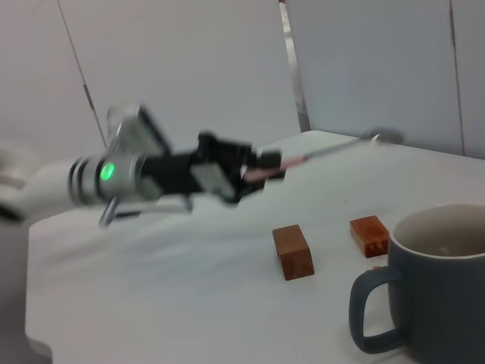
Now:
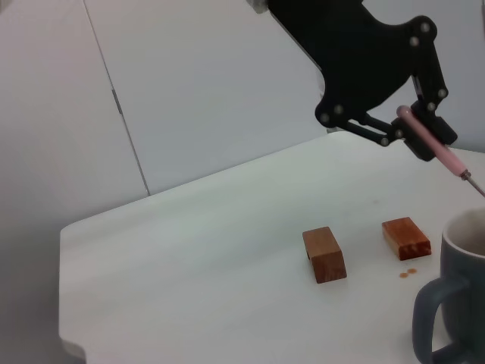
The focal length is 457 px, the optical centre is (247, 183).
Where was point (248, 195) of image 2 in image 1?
hidden
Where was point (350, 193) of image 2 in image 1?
[321, 192]
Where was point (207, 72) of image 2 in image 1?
[181, 69]
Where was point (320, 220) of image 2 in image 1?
[292, 218]
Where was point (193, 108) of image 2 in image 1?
[167, 106]
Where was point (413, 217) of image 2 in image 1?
[380, 215]
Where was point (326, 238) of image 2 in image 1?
[295, 236]
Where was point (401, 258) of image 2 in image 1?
[367, 256]
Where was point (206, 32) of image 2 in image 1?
[181, 29]
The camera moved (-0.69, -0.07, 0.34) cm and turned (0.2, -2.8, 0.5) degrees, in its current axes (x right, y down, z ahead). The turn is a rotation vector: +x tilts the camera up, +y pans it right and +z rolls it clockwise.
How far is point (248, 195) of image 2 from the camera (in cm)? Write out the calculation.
Match in image 1: hidden, so can't triangulate
Estimated depth ≈ 73.7 cm
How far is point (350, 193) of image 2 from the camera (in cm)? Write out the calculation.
Match in image 1: (321, 192)
Lens distortion: small
Without the rotation = (321, 192) rotated by (-0.2, 2.8, -0.5) degrees = (344, 193)
Disparity in x = 344 − 350 = -6 px, too small to triangulate
Estimated depth ≈ 63.9 cm
